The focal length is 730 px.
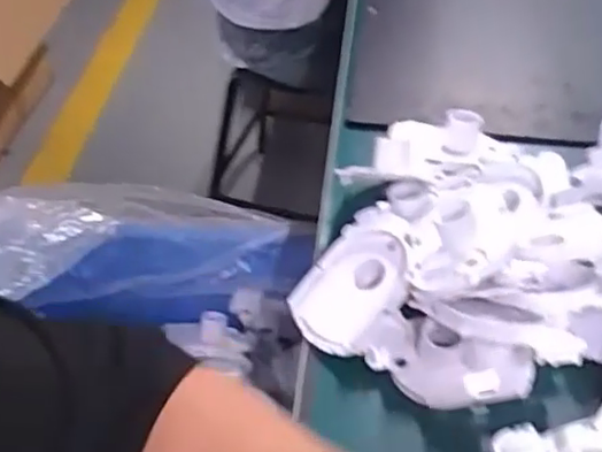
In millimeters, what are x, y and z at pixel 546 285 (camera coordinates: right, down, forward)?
(150, 37, 434)

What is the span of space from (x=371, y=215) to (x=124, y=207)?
37.1 cm

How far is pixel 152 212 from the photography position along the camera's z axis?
0.784 metres

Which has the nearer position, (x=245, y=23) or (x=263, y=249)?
(x=263, y=249)

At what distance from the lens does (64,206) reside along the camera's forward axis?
2.546 ft

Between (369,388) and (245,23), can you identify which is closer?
(369,388)

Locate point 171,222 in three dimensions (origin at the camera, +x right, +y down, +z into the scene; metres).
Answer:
(-0.132, -0.002, 0.770)

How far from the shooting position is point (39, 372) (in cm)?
28.4

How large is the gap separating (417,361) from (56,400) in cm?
22.8

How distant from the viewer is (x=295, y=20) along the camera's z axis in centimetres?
106.2

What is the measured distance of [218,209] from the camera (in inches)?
31.27

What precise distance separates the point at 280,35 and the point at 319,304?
0.689 metres

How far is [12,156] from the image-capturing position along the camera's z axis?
1.681 meters

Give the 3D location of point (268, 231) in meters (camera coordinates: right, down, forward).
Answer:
(-0.033, 0.007, 0.762)

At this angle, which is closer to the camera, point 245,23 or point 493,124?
point 493,124

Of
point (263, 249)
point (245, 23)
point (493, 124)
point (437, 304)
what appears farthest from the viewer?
point (245, 23)

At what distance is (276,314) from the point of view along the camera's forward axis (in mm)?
806

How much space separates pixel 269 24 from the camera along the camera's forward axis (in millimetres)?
1078

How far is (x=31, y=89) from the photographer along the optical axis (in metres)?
1.588

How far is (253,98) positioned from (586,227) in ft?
3.875

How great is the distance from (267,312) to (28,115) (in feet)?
3.404

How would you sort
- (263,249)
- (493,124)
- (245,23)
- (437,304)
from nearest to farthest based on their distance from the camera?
(437,304) < (493,124) < (263,249) < (245,23)
